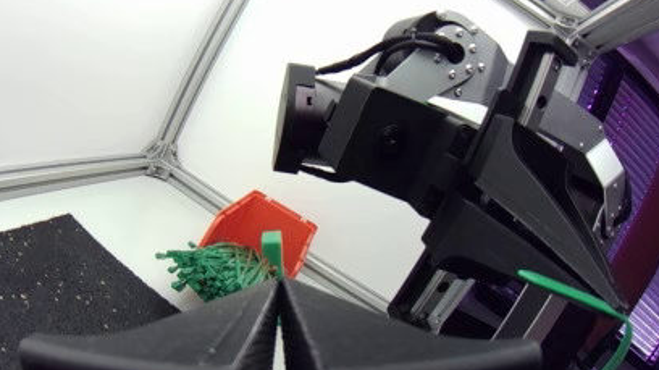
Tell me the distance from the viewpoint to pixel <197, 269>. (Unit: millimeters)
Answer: 416 millimetres
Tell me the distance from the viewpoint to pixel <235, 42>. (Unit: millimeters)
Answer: 782 millimetres
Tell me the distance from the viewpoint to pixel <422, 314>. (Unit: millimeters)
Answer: 180 millimetres
